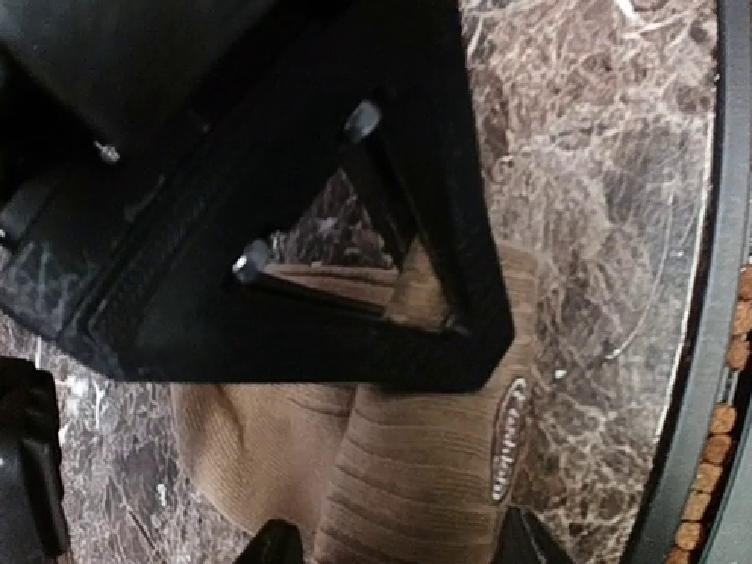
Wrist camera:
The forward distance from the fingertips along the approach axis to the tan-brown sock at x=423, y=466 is 1 cm.
